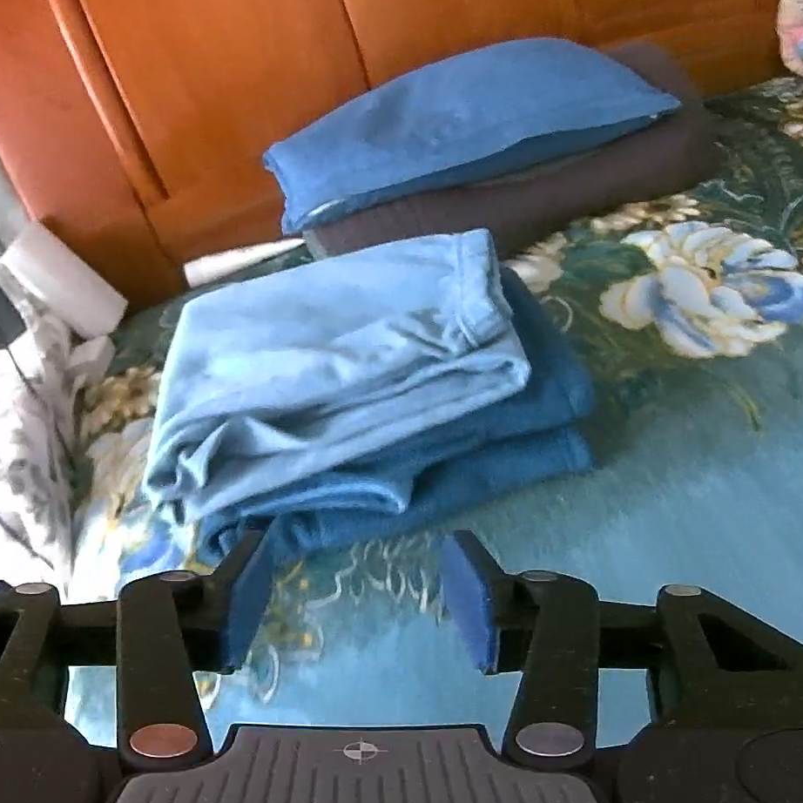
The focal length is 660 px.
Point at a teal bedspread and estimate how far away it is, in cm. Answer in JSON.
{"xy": [794, 454], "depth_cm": 35.1}
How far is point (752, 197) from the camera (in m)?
0.57
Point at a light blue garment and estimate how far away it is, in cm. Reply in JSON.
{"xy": [301, 371], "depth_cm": 37.7}
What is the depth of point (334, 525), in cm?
40.2
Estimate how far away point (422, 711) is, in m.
0.31
